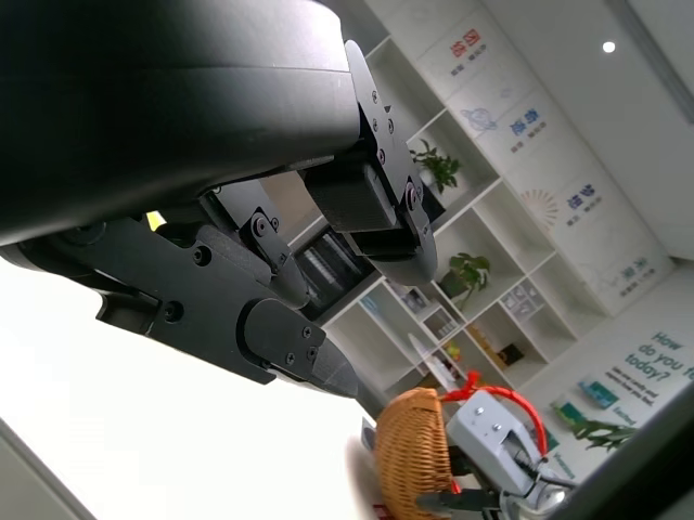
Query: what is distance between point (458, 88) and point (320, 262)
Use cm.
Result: Straight line: 177.0 cm.
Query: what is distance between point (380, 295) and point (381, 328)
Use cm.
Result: Straight line: 28.8 cm.
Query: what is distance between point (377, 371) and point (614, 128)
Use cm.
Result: Straight line: 262.4 cm.
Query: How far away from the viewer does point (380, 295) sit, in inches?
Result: 146.0 in from the camera.
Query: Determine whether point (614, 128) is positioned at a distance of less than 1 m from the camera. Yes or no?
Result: no
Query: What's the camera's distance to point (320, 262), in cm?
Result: Approximately 367.0 cm.
